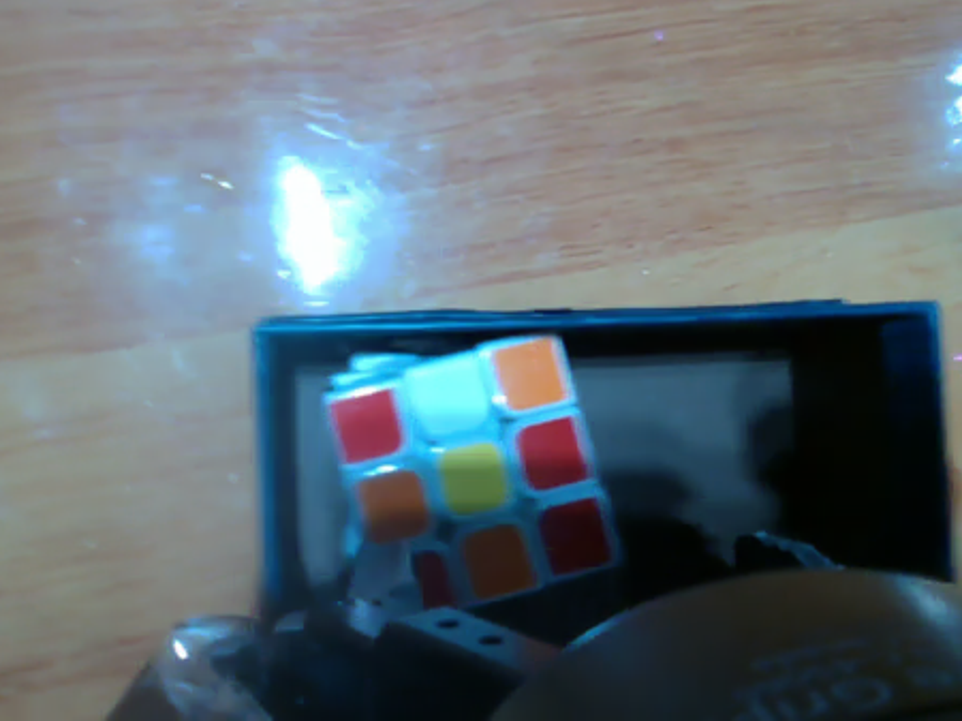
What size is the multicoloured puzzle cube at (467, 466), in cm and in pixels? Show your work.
Physical span ≈ 5.6 cm
Opposite edges: (436, 357), (505, 596)
Span in the image = √((505 − 436)² + (596 − 357)²) = 249 px
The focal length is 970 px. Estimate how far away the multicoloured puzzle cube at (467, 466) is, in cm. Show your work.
Depth = focal length × physical span ÷ span in the image = 970 × 5.6 ÷ 249 = 21.8 cm
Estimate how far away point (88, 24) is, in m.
0.272
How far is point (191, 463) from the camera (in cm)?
27.3
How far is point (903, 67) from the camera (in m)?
0.288
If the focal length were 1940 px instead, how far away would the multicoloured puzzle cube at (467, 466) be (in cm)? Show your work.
Depth = focal length × physical span ÷ span in the image = 1940 × 5.6 ÷ 249 = 43.6 cm
